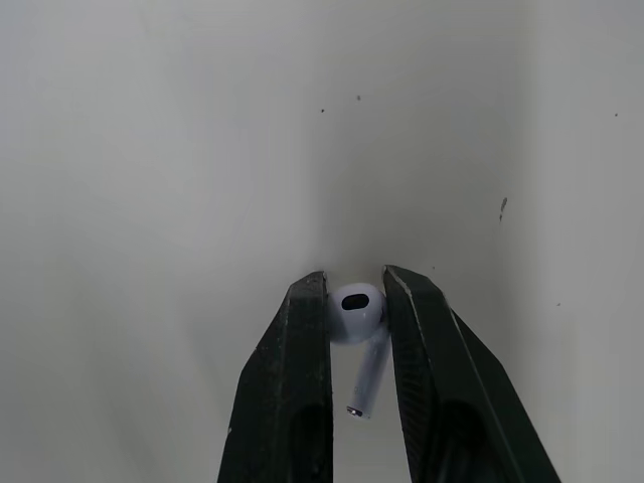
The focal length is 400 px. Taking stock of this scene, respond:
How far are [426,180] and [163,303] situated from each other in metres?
0.078

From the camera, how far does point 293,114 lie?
9.5 centimetres

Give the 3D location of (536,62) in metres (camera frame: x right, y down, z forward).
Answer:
(0.054, -0.045, 0.097)

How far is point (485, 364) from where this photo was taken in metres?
0.065

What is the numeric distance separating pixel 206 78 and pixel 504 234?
8.9cm

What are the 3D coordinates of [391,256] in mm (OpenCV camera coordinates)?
(19, 4, 109)

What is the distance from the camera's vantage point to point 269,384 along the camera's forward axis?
64 millimetres

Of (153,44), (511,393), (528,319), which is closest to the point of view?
(511,393)

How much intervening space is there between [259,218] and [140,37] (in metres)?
0.049

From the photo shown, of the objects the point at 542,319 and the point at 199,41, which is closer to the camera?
the point at 199,41

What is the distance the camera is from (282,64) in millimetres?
91

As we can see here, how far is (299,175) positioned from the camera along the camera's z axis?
0.100 m

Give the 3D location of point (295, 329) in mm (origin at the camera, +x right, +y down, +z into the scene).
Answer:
(-5, 16, 71)

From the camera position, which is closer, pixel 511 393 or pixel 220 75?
pixel 511 393

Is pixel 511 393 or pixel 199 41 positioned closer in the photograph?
pixel 511 393

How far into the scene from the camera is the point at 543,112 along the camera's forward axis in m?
0.101

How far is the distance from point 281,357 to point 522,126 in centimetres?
8.5

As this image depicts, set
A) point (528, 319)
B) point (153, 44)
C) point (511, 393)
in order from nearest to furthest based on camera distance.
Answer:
point (511, 393) → point (153, 44) → point (528, 319)

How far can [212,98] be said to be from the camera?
0.303ft

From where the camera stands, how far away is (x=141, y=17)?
8.6 cm

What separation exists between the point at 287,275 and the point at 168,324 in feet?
0.119

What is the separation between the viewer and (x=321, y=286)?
0.277 ft
